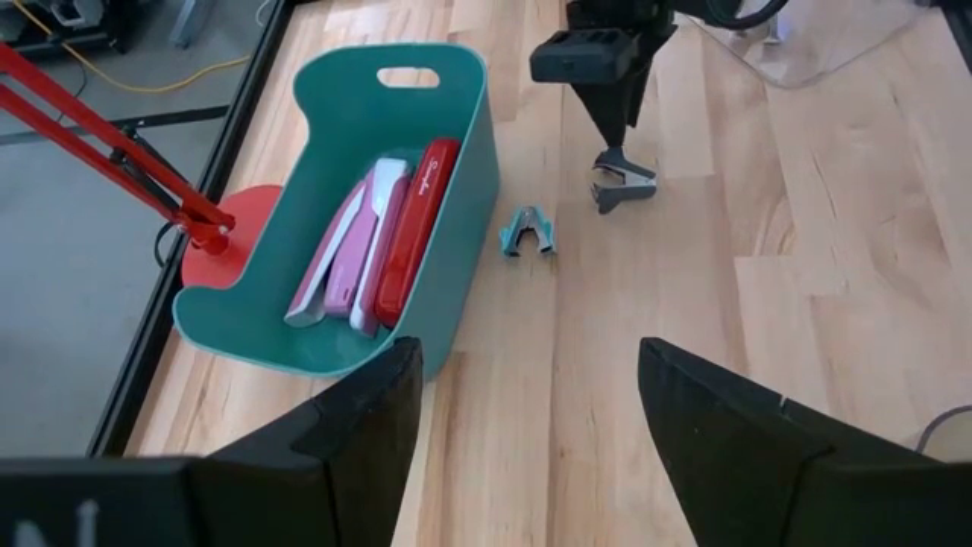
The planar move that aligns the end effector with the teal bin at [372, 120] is 12.5cm left and 3.7cm up.
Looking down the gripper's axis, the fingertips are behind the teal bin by 39.9cm.
